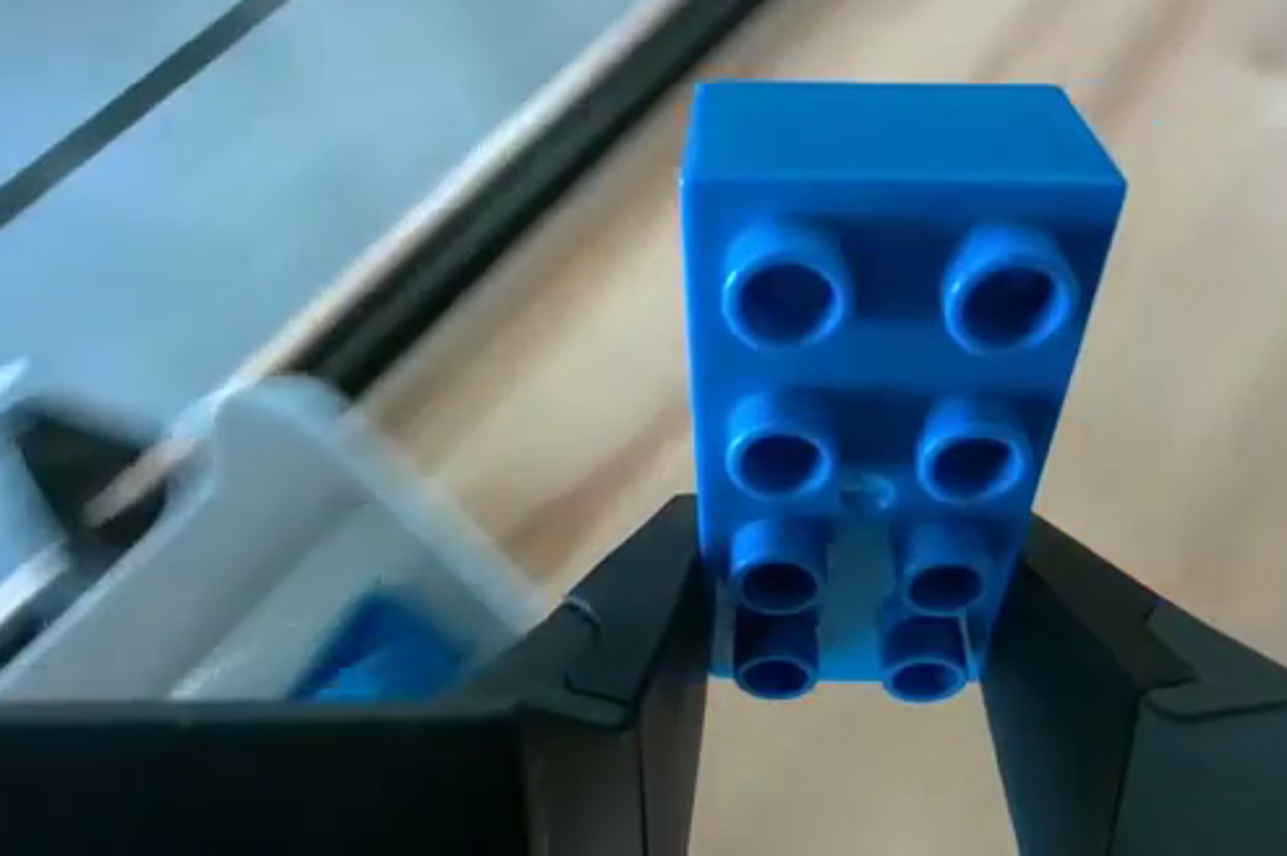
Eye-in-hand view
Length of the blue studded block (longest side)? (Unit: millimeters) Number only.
64
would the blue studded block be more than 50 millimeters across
No.
